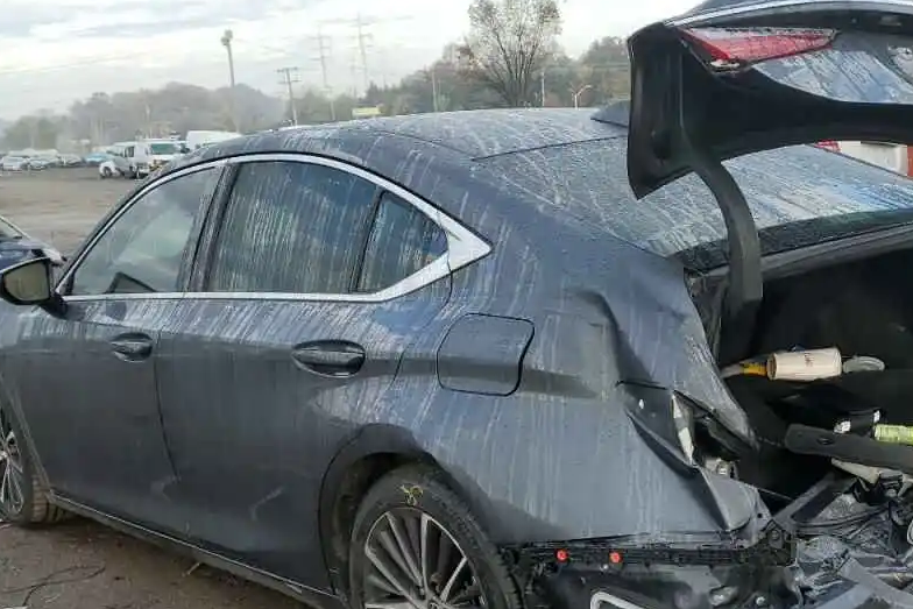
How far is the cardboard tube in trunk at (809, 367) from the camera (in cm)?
315.0
